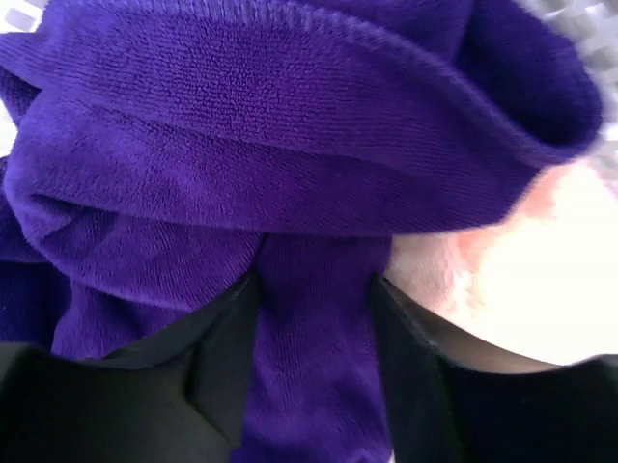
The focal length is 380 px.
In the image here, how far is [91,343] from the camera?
13.2cm

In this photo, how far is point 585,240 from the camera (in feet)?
0.441

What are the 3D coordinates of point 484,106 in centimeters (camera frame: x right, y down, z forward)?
(4.2, -3.3, 9.4)

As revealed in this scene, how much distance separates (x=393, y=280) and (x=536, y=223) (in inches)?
2.17

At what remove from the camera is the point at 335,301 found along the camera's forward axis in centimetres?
13.2

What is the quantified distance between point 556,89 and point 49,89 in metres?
0.132

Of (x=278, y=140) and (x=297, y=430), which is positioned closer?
(x=278, y=140)

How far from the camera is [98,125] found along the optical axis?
0.098 metres

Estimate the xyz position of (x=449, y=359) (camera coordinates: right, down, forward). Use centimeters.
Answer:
(2.3, 2.1, 6.7)

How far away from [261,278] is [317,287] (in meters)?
0.020

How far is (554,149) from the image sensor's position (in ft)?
0.318

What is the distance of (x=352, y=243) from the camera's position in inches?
5.22

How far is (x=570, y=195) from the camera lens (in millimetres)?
132

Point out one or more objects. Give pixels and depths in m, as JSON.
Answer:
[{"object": "pink towel", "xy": [521, 290], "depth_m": 0.140}]

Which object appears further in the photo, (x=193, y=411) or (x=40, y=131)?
(x=40, y=131)

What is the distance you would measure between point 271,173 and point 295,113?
19 millimetres

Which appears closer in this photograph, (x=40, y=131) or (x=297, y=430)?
(x=40, y=131)

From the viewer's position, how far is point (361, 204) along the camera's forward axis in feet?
0.374
